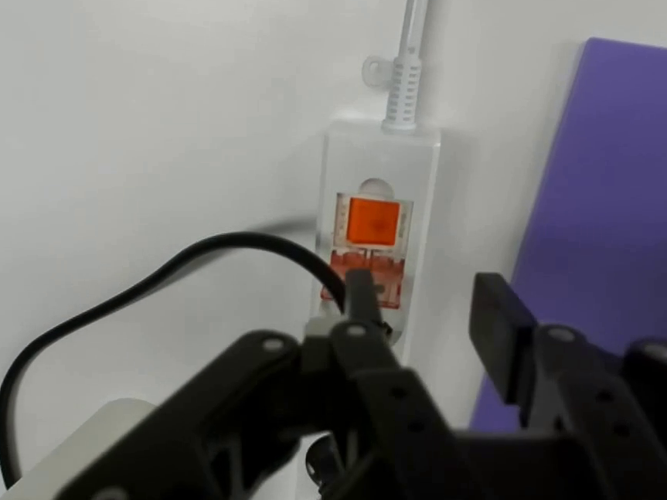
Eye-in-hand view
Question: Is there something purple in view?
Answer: Yes, on the right

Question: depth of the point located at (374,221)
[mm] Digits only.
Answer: 251

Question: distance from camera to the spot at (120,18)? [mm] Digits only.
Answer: 268

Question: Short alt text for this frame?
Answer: Gripper over a power strip

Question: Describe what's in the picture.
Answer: Black gripper fingers reach over a white power strip with an orange-red switch, with a black cable on the left and a flat purple object on the right, all on a white surface.

